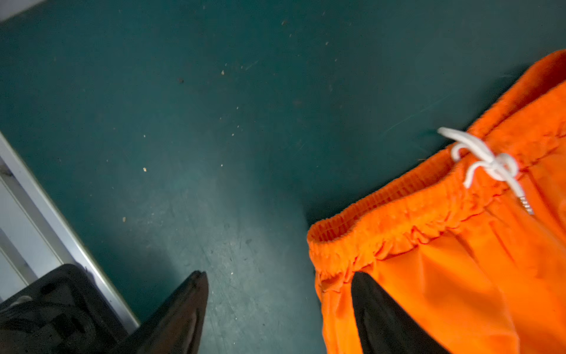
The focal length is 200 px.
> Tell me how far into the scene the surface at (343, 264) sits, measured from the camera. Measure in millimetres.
166 mm
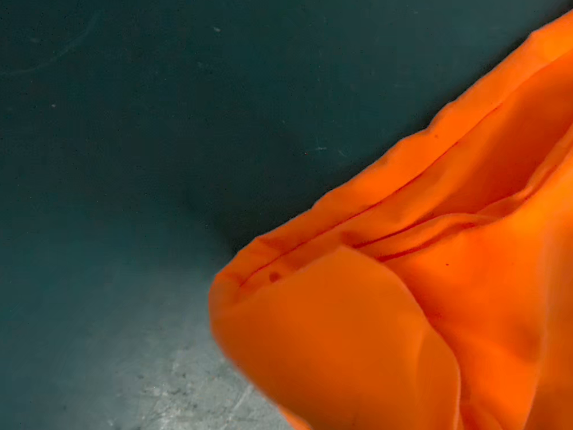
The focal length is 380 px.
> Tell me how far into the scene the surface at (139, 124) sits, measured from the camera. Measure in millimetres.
166 mm
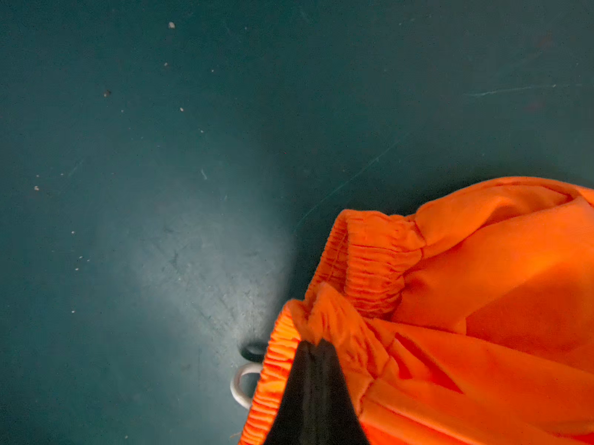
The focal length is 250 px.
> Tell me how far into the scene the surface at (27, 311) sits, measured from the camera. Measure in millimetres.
169 mm
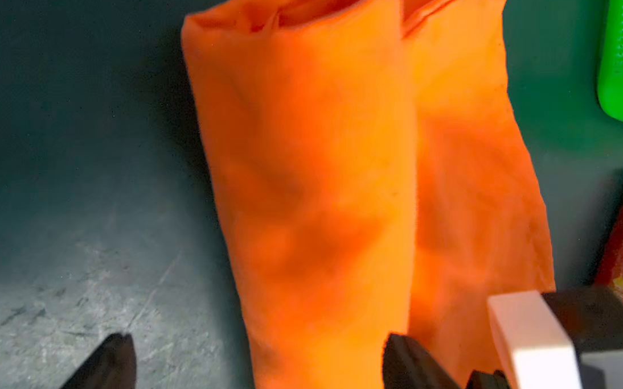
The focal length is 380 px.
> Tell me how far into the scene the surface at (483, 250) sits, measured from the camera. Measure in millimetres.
276 mm
